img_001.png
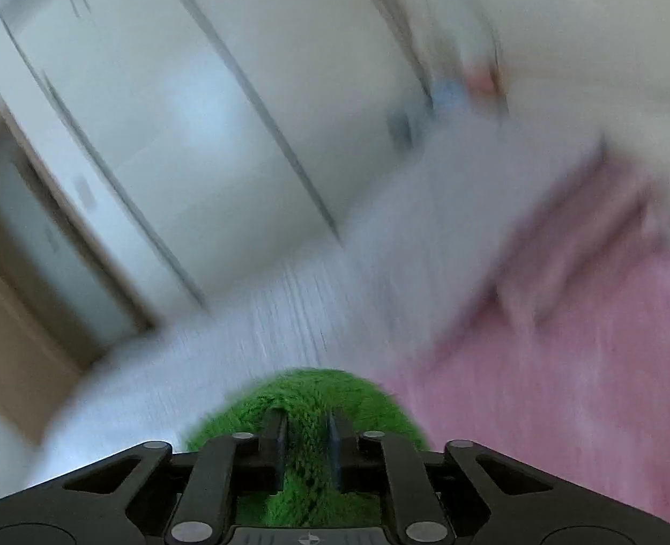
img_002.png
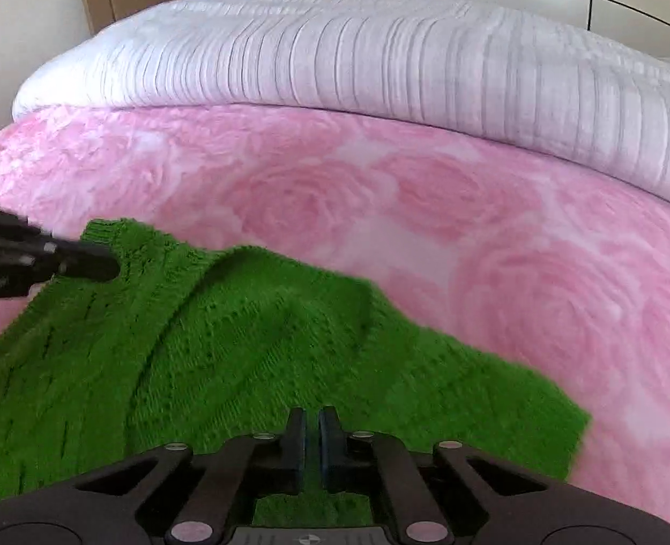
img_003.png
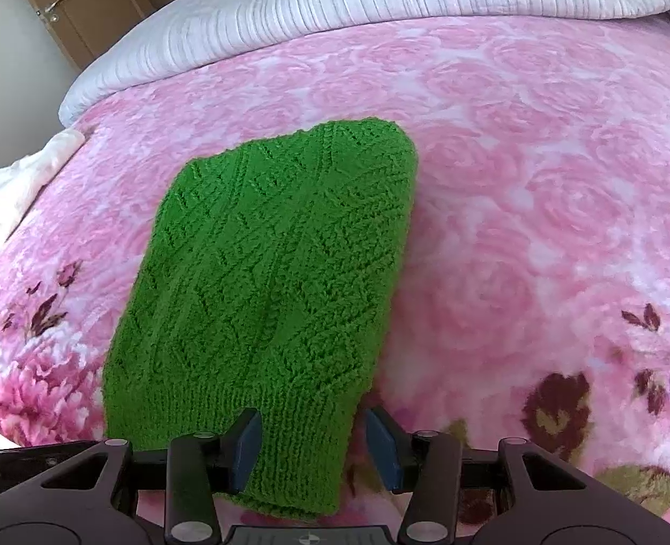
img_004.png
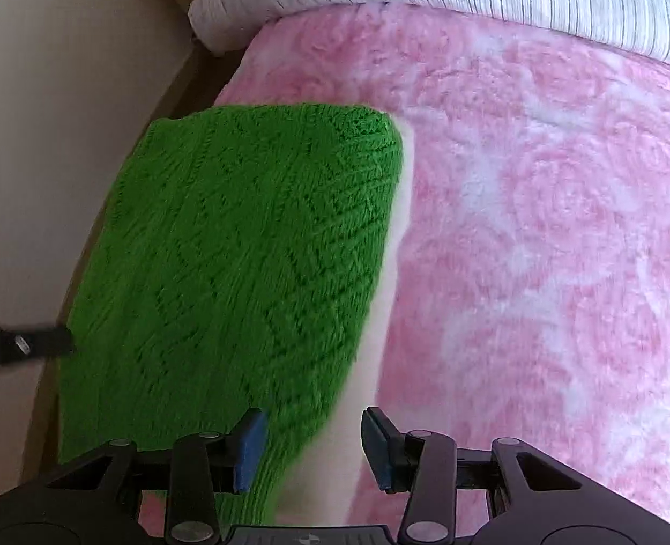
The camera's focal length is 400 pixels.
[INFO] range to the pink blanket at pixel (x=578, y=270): 0.27m
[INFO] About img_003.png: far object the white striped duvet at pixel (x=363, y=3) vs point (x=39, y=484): The white striped duvet at pixel (x=363, y=3)
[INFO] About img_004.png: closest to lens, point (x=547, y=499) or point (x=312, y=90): Point (x=547, y=499)
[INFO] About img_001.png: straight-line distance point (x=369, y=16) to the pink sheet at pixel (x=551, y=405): 1.87m
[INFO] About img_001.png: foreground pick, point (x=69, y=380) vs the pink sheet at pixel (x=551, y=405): The pink sheet at pixel (x=551, y=405)
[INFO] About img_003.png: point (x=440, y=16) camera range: 0.61m
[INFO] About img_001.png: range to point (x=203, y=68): 1.65m
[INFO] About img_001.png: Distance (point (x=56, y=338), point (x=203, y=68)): 1.84m
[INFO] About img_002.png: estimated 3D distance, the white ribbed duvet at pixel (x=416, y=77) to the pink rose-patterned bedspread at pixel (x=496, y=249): 0.20m
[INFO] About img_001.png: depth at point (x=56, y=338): 2.06m
